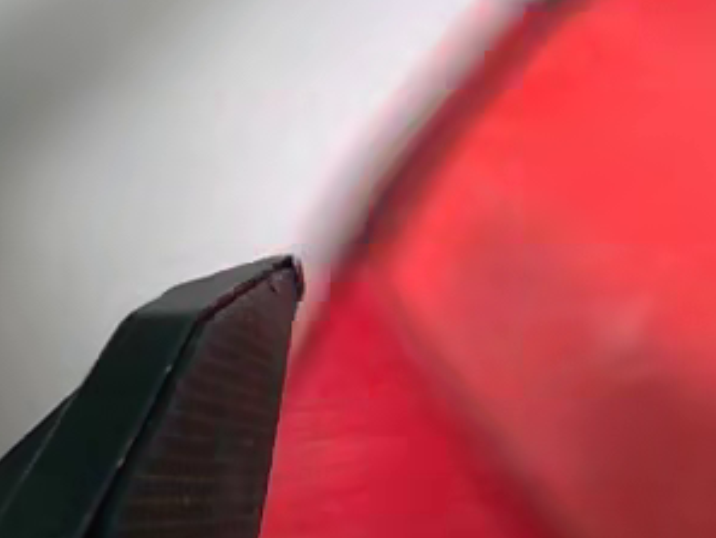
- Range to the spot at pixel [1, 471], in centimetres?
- 7.2 centimetres
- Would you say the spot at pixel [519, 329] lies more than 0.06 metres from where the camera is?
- yes
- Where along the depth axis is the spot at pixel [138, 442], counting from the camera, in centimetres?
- 6.9 centimetres
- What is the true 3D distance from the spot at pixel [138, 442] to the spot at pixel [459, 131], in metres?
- 0.099 metres
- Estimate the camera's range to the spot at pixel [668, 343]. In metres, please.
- 0.123 metres
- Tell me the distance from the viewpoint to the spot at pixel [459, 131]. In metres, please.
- 0.156 metres
